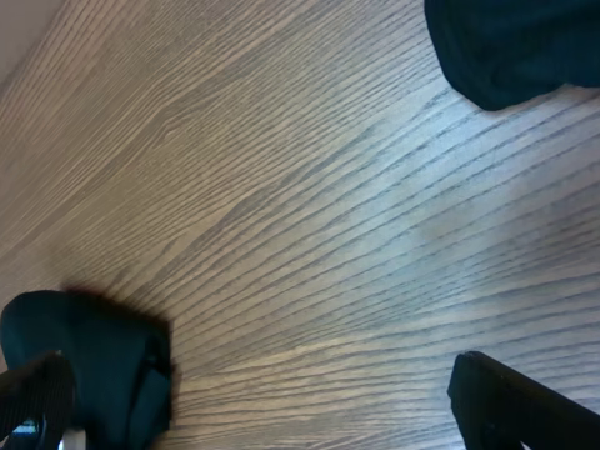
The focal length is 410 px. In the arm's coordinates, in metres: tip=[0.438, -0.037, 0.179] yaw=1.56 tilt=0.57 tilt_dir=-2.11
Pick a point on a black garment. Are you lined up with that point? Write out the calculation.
Black garment: at (519, 48)
Spot straight below the gripper: (405, 239)
Offset right in the picture ≈ 0.052 m
Offset up in the picture ≈ 0.103 m
Picture right, in the arm's axes = (cos(yaw), sin(yaw)) = (cos(1.56), sin(1.56)) = (0.011, 1.000)
Picture up, in the arm's axes = (-sin(yaw), cos(yaw)) = (-1.000, 0.011)
Move = offset right · picture right + offset up · picture up = 0.052 · (0.011, 1.000) + 0.103 · (-1.000, 0.011) = (-0.102, 0.053) m
Target = tip + move = (0.438, -0.037) + (-0.102, 0.053) = (0.336, 0.016) m
Length of the move = √((-0.102)² + 0.053²) = 0.115 m
Lined up (within 0.02 m)? 0.115 ≥ 0.02, so no
